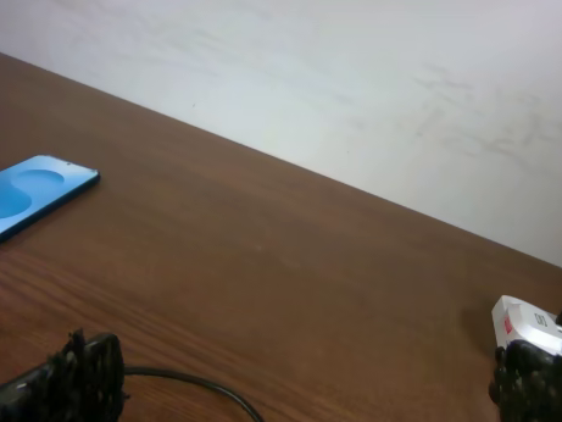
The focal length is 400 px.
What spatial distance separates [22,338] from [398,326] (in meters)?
0.302

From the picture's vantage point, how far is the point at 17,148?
0.483 meters

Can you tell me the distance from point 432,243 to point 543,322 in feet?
0.710

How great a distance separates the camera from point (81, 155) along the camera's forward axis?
1.661 ft

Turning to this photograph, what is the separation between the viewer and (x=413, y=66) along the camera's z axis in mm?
535

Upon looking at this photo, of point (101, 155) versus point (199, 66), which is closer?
point (101, 155)

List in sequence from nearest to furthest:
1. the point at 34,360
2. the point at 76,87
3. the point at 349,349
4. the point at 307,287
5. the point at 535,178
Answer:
1. the point at 34,360
2. the point at 349,349
3. the point at 307,287
4. the point at 535,178
5. the point at 76,87

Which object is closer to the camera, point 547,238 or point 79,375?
point 79,375

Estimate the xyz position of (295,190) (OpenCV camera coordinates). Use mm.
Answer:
(23, -29, 572)

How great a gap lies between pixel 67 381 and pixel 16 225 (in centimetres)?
33.8

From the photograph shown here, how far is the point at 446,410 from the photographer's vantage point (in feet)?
0.990

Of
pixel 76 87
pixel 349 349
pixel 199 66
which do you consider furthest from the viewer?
pixel 76 87

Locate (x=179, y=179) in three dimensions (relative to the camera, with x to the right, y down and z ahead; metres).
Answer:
(-0.126, -0.039, 0.513)

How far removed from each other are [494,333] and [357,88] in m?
0.372

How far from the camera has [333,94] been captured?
586 millimetres

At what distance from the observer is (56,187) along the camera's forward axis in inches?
16.46

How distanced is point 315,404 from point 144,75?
1.929ft

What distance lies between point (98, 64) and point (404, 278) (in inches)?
23.84

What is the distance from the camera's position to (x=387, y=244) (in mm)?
505

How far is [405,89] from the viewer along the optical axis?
1.808 feet

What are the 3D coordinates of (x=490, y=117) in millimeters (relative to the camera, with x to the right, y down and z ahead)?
(294, -131, 528)

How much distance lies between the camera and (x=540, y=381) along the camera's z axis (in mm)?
75

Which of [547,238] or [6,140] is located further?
[547,238]
